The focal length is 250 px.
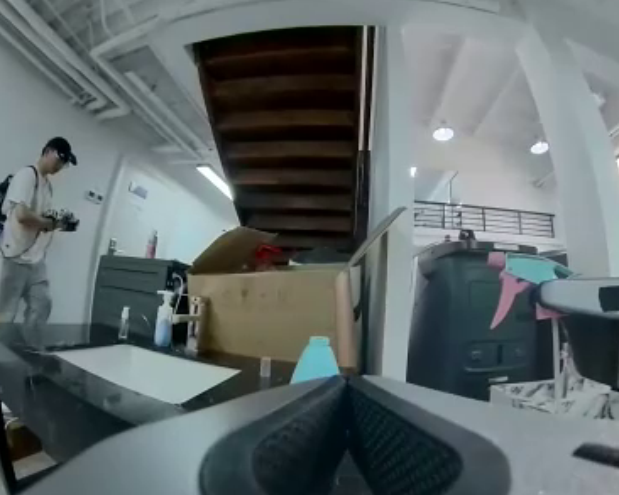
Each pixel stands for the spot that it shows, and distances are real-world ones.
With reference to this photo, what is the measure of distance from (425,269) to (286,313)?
0.718 metres

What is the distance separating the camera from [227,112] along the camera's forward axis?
208.5 cm

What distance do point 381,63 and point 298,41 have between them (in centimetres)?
64.9

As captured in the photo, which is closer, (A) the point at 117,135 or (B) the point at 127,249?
(A) the point at 117,135

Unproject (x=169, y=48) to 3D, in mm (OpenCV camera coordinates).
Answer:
(-1046, -1441, 1501)

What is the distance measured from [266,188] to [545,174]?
6.651m

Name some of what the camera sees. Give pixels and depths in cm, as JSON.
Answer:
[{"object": "bottle", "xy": [317, 362], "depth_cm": 30.7}]

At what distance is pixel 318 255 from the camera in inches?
65.83

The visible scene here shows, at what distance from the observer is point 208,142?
297.2 cm

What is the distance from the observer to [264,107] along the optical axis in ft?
6.542

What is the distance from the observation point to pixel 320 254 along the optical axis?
1.700m

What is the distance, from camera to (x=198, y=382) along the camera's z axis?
50.4 cm

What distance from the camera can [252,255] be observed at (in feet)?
3.936

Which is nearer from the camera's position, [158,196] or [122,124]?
[122,124]

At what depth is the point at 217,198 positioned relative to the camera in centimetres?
447.4

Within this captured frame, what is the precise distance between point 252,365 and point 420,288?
852mm

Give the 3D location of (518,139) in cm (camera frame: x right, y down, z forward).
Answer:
(428.4, -232.8, 408.6)

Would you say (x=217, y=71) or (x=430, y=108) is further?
(x=430, y=108)
